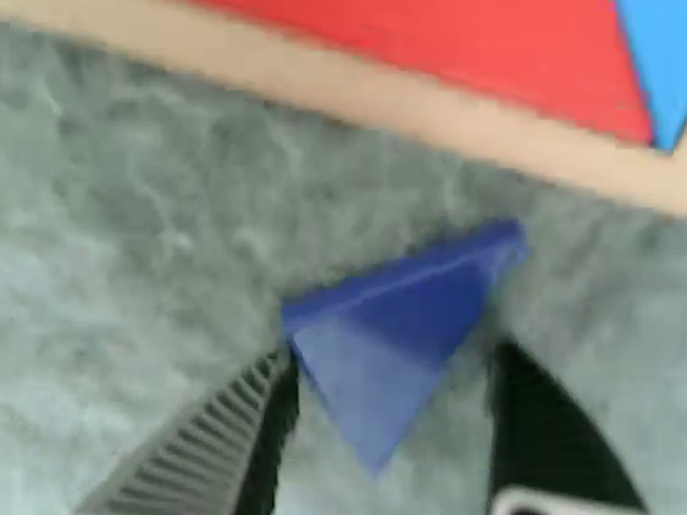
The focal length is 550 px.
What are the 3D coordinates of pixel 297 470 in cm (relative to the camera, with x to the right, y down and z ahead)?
(-1.2, 5.3, 13.9)

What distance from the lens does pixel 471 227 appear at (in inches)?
4.14

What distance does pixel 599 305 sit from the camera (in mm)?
114

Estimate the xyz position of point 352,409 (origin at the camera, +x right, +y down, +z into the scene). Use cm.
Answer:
(0.2, 3.2, 11.5)

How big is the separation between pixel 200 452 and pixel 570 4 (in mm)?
87

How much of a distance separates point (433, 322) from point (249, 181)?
0.04 metres

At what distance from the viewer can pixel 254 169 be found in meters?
0.10

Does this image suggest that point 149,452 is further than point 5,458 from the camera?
No

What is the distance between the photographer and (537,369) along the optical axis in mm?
106

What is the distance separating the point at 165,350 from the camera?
119 millimetres

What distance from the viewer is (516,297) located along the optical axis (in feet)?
0.37

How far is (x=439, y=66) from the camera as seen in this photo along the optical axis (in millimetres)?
84

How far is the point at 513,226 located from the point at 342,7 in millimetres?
49

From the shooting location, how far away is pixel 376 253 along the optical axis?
0.11 meters

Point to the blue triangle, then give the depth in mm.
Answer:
(392, 326), 105 mm

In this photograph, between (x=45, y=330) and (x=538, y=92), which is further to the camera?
(x=45, y=330)

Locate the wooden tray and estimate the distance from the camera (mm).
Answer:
[337,88], 85 mm

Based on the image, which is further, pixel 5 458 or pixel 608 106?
pixel 5 458
